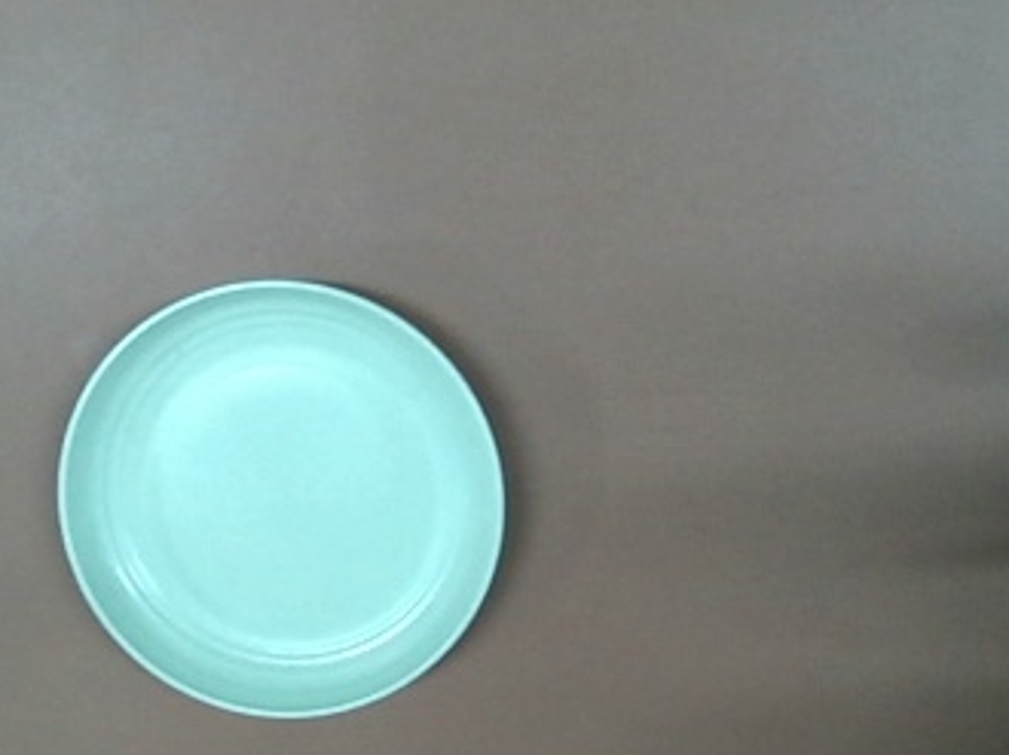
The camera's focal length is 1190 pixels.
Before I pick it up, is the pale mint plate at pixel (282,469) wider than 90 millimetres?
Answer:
Yes.
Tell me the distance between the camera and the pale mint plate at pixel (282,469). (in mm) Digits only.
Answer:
545
